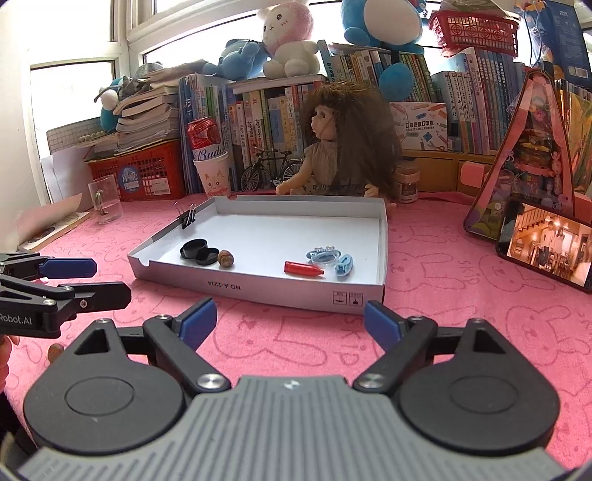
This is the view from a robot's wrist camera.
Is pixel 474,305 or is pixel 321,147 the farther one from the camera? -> pixel 321,147
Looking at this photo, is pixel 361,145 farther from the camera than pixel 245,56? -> no
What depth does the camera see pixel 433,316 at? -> 22.1 cm
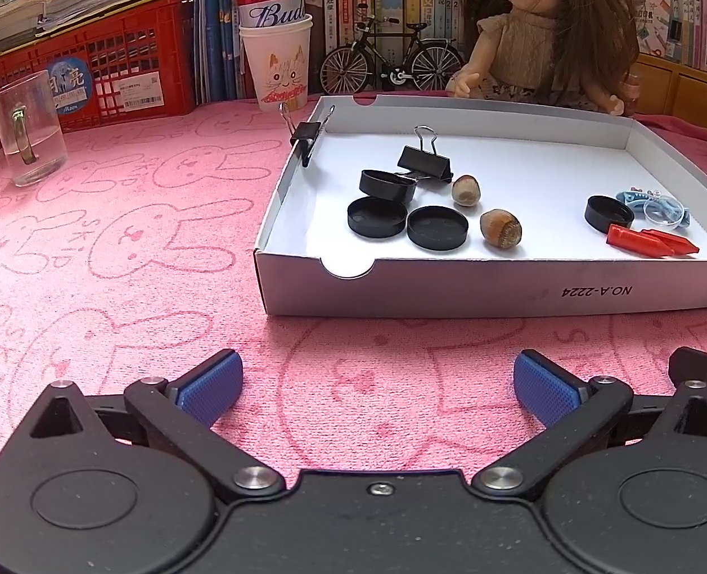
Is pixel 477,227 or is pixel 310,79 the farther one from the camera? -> pixel 310,79
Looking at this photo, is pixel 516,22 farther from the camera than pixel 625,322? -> yes
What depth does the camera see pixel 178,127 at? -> 39.8 cm
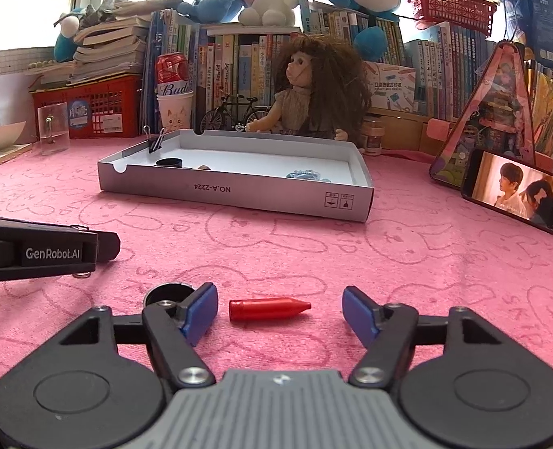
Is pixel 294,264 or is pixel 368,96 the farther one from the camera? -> pixel 368,96
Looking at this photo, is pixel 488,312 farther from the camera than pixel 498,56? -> no
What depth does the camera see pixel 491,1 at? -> 41.0 cm
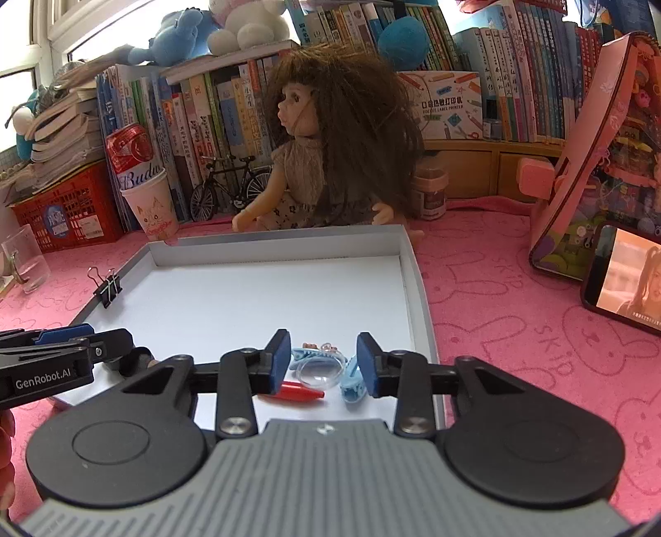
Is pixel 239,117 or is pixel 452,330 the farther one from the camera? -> pixel 239,117
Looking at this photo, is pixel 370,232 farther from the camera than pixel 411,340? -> yes
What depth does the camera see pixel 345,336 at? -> 22.2 cm
